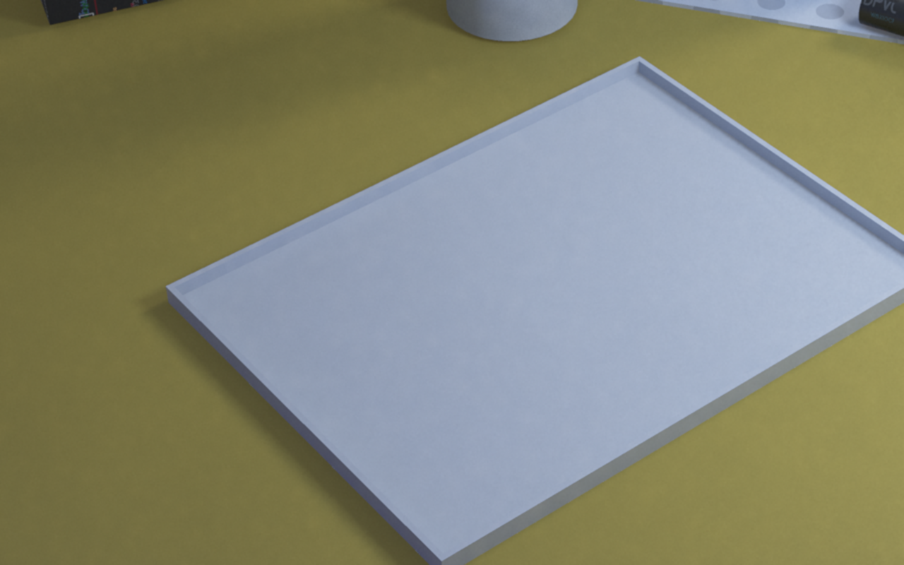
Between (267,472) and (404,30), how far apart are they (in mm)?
352

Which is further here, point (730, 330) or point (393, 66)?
point (393, 66)

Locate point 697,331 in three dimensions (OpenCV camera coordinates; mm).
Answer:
(117, 23, 989)

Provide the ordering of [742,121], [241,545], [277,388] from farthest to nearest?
[742,121], [277,388], [241,545]

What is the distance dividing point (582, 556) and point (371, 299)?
19.1 centimetres

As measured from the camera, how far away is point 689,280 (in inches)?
40.02

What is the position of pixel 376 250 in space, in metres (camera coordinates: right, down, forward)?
(-0.038, -0.016, 1.042)

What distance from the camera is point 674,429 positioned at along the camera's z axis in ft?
3.069

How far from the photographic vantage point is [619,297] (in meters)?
1.009

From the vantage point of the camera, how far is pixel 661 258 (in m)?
1.030

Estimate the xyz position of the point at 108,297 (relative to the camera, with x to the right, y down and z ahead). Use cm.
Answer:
(-17.0, 0.8, 102.7)

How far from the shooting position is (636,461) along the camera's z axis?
93.0 centimetres

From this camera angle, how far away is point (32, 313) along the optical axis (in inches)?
40.16

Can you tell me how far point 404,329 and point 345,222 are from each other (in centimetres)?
8.8

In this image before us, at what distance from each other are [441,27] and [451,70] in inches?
1.73

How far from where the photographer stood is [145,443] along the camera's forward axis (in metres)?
0.949

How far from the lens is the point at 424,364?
978 millimetres

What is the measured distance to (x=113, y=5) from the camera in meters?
1.210

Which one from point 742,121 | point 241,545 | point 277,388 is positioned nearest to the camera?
point 241,545

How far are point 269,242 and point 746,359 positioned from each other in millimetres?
246

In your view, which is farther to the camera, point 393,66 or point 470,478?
point 393,66

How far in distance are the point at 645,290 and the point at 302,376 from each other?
0.173 meters

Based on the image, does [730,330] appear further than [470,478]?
Yes
